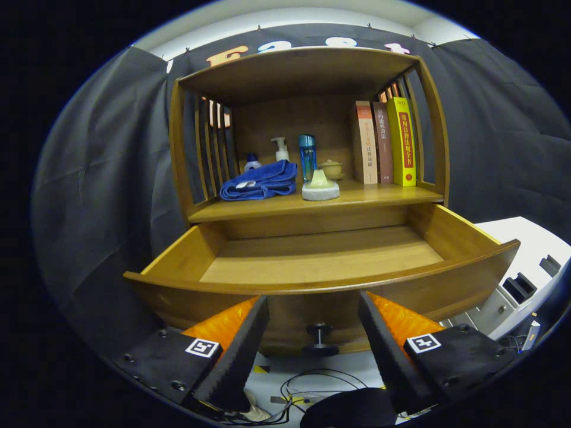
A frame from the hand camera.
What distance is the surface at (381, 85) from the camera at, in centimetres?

It's about 44.9 cm away.

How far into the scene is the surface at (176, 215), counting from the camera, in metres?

About 0.976 m.

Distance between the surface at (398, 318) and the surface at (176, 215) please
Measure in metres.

roughly 1.125 m

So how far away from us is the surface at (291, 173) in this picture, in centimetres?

Roughly 49.8 cm.

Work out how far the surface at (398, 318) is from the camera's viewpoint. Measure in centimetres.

Roughly 8.6 cm from the viewpoint.

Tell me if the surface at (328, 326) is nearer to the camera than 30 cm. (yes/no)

yes

